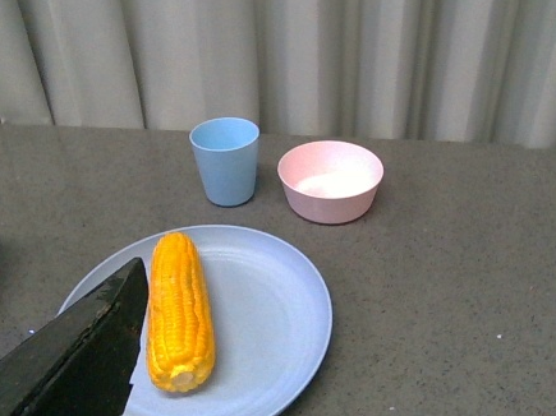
**Question:** Is the corn most distant from the right or left edge of the photo?
**Answer:** right

**Question:** If the corn were removed, would the number of items to the left of the gripper, from the camera's view, go down?
**Answer:** yes

